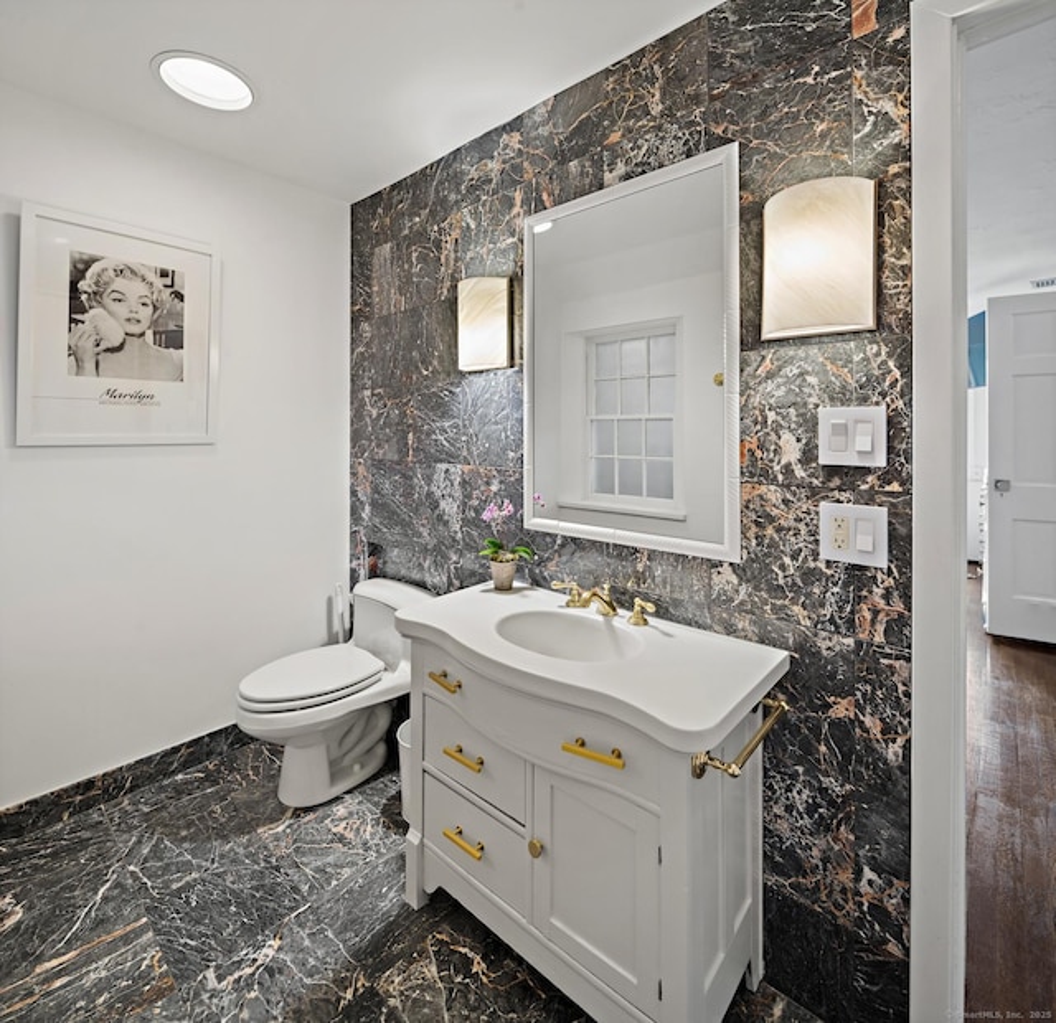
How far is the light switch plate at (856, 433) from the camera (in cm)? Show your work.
Edge pixels: (818, 436), (887, 436)
Physical span ≈ 15.3 cm
Apparent span = 887 − 818 = 69 px
Focal length ≈ 600 px
Depth = focal length × physical span ÷ apparent span = 600 × 15.3 ÷ 69 = 133.0 cm
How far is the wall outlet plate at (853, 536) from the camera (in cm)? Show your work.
Edge pixels: (819, 535), (888, 535)
Physical span ≈ 15.3 cm
Apparent span = 888 − 819 = 69 px
Depth = focal length × physical span ÷ apparent span = 600 × 15.3 ÷ 69 = 133.0 cm
